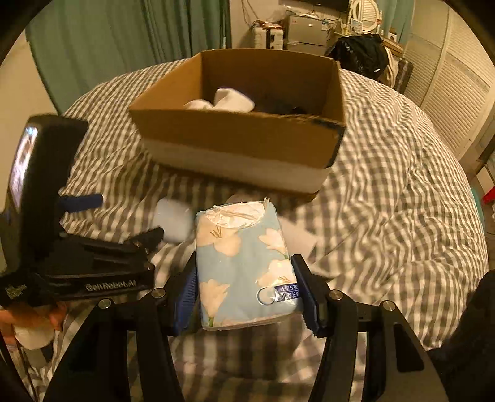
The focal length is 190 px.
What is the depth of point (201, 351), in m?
0.112
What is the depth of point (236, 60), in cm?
24.1
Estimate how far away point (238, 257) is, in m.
0.099
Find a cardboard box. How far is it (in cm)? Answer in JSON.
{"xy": [247, 139], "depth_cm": 15.4}
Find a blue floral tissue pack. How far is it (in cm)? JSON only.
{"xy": [244, 266], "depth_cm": 9.6}
